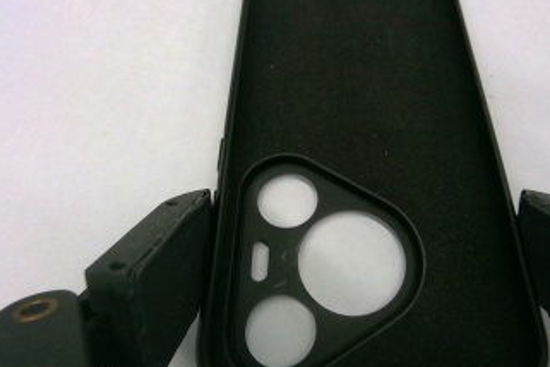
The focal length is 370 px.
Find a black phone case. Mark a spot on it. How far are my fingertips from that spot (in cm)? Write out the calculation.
Where the fingertips would meet: at (360, 208), depth ≈ 11.2 cm
Black phone case: at (355, 98), depth ≈ 10.8 cm
Forward = object depth − fingertip depth = 10.8 − 11.2 = -0.4 cm
Right of the fingertips ≈ -0.2 cm
Down from the fingertips ≈ -3.2 cm
Distance = √(forward² + right² + down²) = √((-0.4)² + (-0.2)² + (-3.2)²) = 3.2 cm
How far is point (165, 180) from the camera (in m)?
0.100
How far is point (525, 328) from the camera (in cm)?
8.2
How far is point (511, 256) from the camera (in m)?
0.088
